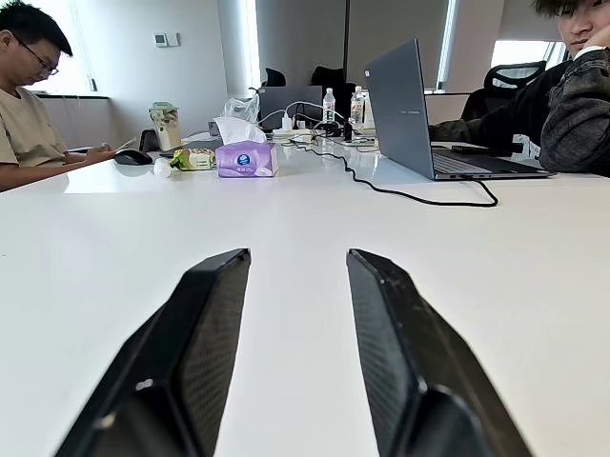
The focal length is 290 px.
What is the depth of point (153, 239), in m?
0.35
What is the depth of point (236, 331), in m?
0.08
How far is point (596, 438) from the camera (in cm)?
13.5
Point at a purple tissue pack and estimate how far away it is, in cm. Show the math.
Pixel: (244, 159)
Endpoints: (246, 141), (246, 176)
Size in the image = 176 - 141 = 35 px
True size: about 7.0 cm
Distance = focal length * true size / size in the image = 290 * 7.0 / 35 = 58.0 cm
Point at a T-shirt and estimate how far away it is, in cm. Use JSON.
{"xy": [30, 142], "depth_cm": 92.8}
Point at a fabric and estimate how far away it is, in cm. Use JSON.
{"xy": [562, 109], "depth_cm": 58.4}
